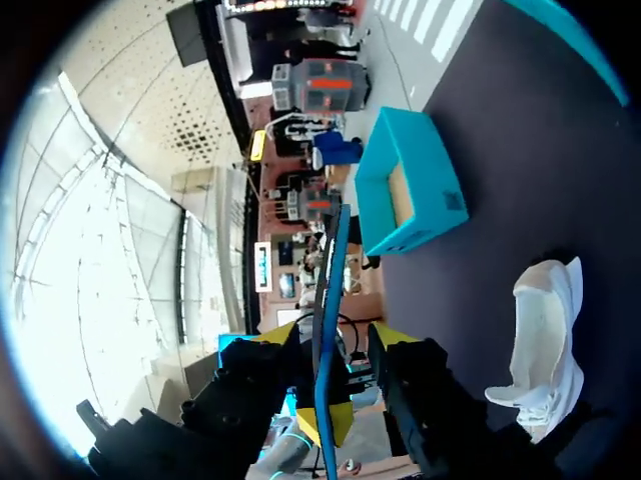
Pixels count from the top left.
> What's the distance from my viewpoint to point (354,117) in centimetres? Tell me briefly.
It's roughly 364cm from the lens.
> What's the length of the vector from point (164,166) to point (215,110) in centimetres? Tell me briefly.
235cm or so.
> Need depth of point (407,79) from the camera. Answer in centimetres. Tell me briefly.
The camera is 159cm from point (407,79).
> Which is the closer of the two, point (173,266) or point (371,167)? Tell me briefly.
I'd say point (371,167).
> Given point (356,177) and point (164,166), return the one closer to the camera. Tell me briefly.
That would be point (356,177).
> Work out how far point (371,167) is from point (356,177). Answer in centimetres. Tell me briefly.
Somewhere around 8cm.
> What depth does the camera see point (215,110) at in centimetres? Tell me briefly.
About 450cm.
